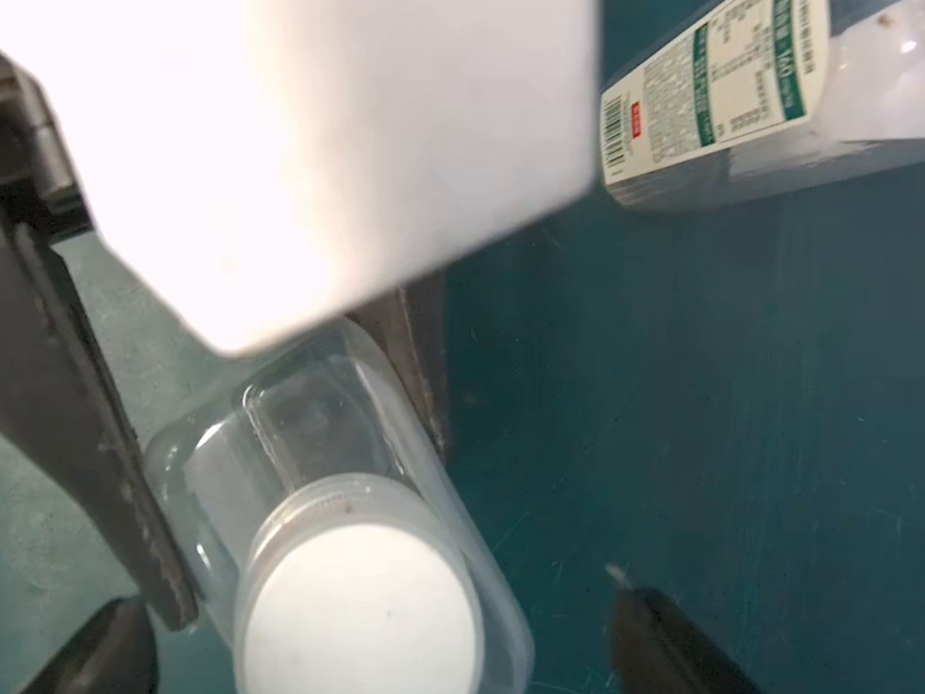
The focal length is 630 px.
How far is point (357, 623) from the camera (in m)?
0.094
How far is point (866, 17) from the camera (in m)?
0.153
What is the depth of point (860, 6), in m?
0.154
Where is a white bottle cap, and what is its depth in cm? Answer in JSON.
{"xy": [361, 624], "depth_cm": 9.4}
